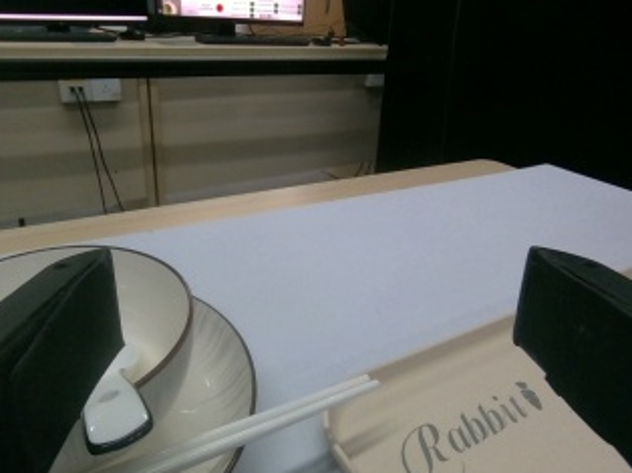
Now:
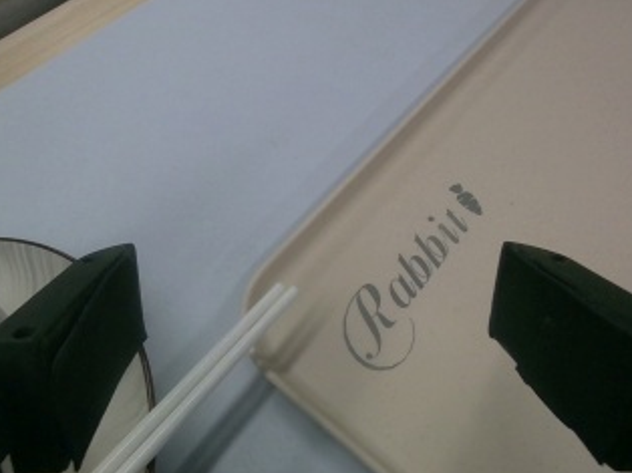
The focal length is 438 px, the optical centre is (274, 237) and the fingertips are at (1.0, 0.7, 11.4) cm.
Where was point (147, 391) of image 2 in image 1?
[252, 398]
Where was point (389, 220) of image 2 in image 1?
[459, 387]
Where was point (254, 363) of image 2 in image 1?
[325, 437]
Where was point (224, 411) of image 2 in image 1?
[288, 471]
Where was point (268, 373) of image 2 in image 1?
[336, 446]
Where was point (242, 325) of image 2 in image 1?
[328, 391]
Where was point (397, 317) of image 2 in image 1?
[451, 456]
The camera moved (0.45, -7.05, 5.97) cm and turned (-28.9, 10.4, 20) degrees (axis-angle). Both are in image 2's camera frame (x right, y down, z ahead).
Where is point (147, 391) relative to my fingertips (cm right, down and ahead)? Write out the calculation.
Match in image 1: (252, 398)
Lens distortion: small
Corrected for the turn = (252, 398) rotated by (28.9, -10.4, -20) degrees = (191, 186)
Parallax in y = 186 − 391 = -205 px
Pixels from centre = 186 − 237 = -51 px
Depth = (focal length × move down − pixels from centre × move ahead) ÷ parallax = (438 × (-7.05) − (-51) × 5.97) ÷ (-205) = (-3087.9 − (-304.47)) ÷ (-205) = -2783.43 ÷ (-205) = 13.6 cm
Right of the camera = (x − centre x) × depth ÷ focal length = (147 − 274) × 13.6 ÷ 438 = -3.9 cm
Down from the camera = (y − centre y) × depth ÷ focal length = (391 − 237) × 13.6 ÷ 438 = 4.8 cm
Offset = (right, down, depth) − fingertips = (-3.9, 4.8, 13.6) − (1.0, 0.7, 11.4) = (-4.9, 4.1, 2.2) cm
Between the fingers? no
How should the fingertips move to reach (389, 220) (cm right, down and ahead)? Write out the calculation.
Match in image 1: (459, 387)
Lens distortion: small
Corrected for the turn = (459, 387) rotated by (28.9, -10.4, -20) degrees = (369, 107)
Parallax in y = 107 − 220 = -113 px
Pixels from centre = 107 − 237 = -130 px
Depth = (focal length × move down − pixels from centre × move ahead) ÷ parallax = (438 × (-7.05) − (-130) × 5.97) ÷ (-113) = (-3087.9 − (-776.1)) ÷ (-113) = -2311.8 ÷ (-113) = 20.5 cm
Right of the camera = (x − centre x) × depth ÷ focal length = (389 − 274) × 20.5 ÷ 438 = 5.4 cm
Down from the camera = (y − centre y) × depth ÷ focal length = (220 − 237) × 20.5 ÷ 438 = -0.8 cm
Offset = (right, down, depth) − fingertips = (5.4, -0.8, 20.5) − (1.0, 0.7, 11.4) = (4.4, -1.5, 9.1) cm
Between the fingers? no
